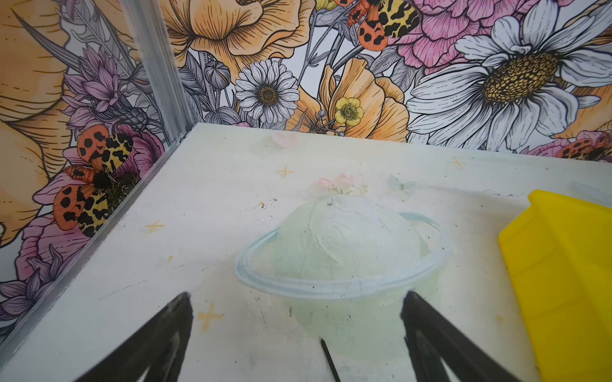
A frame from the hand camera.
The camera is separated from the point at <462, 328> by 21.4 cm.
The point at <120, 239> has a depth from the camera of 26.4 cm.
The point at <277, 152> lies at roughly 40.3 cm from the camera.
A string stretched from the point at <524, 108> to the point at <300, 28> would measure 43.2 cm.
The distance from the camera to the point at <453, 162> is 41.5 cm.
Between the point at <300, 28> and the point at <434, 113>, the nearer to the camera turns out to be the point at <300, 28>.
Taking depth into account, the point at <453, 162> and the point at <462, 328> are 29.9 cm apart.
